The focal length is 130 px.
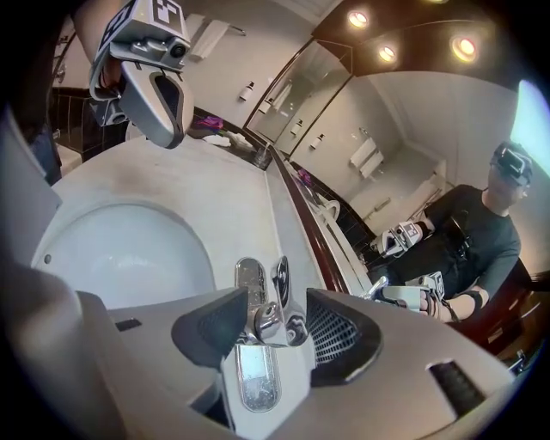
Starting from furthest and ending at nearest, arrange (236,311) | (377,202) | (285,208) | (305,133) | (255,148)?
(377,202) → (305,133) → (255,148) → (285,208) → (236,311)

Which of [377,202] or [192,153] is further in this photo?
[377,202]

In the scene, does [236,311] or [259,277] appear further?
[259,277]

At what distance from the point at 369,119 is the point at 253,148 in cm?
134.1

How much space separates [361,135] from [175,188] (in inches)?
67.96

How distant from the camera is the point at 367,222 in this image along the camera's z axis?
4.797 ft

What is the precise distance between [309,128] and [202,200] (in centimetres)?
129.9

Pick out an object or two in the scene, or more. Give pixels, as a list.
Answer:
- chrome faucet [281,287]

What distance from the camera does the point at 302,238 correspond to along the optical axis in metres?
0.295

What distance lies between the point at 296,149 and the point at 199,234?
1.321 meters

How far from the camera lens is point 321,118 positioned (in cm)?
102.8

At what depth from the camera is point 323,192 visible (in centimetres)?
159.0

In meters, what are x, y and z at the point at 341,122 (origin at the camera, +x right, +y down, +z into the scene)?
(0.670, -1.027, 1.054)

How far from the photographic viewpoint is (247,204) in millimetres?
423

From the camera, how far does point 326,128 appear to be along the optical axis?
3.598ft

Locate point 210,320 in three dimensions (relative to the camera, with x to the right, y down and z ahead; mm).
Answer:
(-40, 59, 63)

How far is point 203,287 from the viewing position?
0.601 ft

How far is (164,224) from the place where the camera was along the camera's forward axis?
0.210m
